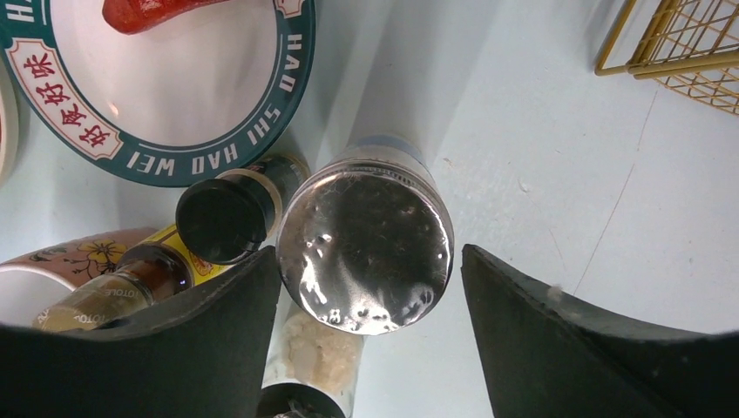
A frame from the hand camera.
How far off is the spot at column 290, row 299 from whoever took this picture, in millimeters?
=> Roughly 292 millimeters.
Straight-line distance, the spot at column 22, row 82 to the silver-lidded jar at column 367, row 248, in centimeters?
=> Estimated: 26.9 centimeters.
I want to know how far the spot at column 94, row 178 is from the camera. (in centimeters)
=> It's 27.5 centimeters away.
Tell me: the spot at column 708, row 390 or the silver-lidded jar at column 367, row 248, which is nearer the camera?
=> The spot at column 708, row 390 is closest.
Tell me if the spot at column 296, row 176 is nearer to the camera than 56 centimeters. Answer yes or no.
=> yes
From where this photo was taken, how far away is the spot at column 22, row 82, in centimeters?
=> Estimated at 23.6 centimeters.
